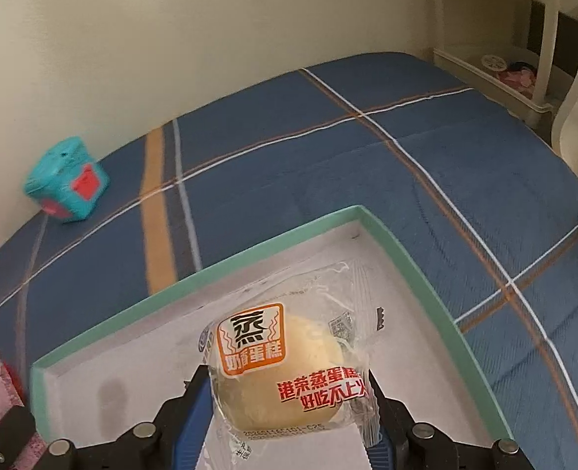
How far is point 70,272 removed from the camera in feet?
0.840

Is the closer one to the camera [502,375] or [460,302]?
[502,375]

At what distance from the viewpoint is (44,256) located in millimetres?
290

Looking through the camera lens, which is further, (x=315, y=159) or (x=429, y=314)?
(x=315, y=159)

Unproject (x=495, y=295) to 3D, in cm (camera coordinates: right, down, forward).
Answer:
(13.7, 3.3, 16.4)

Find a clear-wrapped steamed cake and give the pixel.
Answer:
(289, 378)

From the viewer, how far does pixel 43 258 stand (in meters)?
0.288

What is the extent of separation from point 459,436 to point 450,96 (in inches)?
14.24

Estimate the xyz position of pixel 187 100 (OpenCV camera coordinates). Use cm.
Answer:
(-13.9, -19.7, 38.6)

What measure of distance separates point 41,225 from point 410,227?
472 millimetres

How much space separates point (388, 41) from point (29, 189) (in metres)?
0.554

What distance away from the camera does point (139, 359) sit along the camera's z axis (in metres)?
0.183

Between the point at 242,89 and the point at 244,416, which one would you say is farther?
the point at 242,89

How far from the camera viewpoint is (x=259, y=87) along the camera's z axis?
395 mm

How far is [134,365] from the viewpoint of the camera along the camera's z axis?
181 millimetres

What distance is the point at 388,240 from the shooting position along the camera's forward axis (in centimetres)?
17.3

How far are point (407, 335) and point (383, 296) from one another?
0.029 m

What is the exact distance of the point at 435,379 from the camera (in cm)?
14.1
